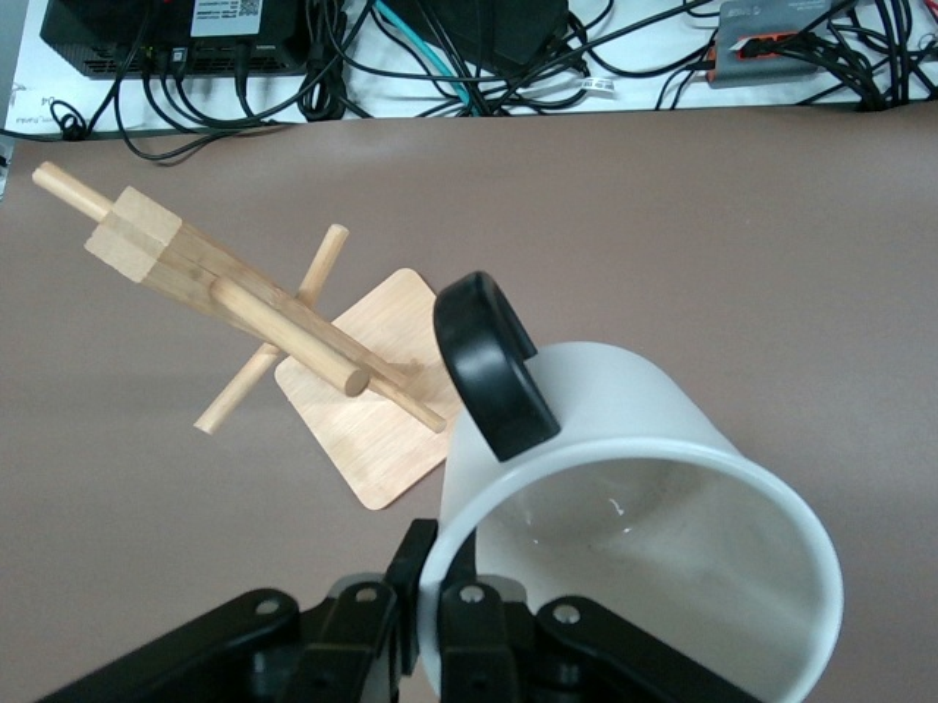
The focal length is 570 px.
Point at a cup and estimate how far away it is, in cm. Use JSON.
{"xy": [594, 482], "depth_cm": 20.2}
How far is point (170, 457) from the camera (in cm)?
51.2
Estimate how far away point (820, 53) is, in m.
0.46
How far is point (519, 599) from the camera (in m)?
0.13
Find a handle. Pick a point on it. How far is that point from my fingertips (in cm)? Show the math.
Where the fingertips would meet: at (437, 572), depth ≈ 16.4 cm
Handle: at (484, 340), depth ≈ 11.1 cm
Ahead = object depth - fingertip depth = 11.1 - 16.4 = -5.3 cm
Right of the fingertips ≈ 1.2 cm
Down from the fingertips ≈ -6.6 cm
Total distance = √(ahead² + right² + down²) = √((-5.3)² + 1.2² + (-6.6)²) = 8.5 cm
